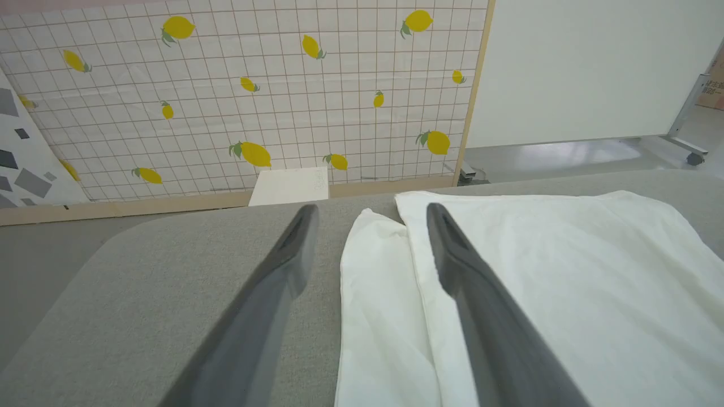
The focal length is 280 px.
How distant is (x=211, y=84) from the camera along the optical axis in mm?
731

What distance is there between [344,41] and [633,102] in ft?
4.13

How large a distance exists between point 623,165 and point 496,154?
54.1 centimetres

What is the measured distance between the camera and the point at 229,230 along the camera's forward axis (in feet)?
1.22

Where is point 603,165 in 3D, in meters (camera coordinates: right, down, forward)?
(1.057, -0.122, 1.166)

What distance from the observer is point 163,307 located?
27.5 centimetres

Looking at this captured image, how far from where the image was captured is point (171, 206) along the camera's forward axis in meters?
0.95

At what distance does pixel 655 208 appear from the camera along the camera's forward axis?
341 mm

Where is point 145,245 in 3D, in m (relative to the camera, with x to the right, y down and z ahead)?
(-0.288, 0.069, 0.361)

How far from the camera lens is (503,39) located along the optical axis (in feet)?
2.99

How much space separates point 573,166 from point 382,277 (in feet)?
4.17

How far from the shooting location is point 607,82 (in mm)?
1046

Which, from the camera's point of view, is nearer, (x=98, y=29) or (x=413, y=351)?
(x=413, y=351)

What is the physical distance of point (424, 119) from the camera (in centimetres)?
86.4

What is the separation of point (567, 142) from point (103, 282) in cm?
155.6

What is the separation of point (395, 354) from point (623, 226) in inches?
13.35

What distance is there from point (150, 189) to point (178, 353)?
86.4 cm

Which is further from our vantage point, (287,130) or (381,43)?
(287,130)

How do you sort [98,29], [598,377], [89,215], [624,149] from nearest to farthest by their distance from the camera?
[598,377], [98,29], [89,215], [624,149]

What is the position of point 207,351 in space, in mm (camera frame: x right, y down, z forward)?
(-32, 33, 56)

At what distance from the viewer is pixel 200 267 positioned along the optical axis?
0.32 metres

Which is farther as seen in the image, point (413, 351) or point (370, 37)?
point (370, 37)

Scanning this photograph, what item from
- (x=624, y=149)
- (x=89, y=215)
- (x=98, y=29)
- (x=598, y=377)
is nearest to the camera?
(x=598, y=377)
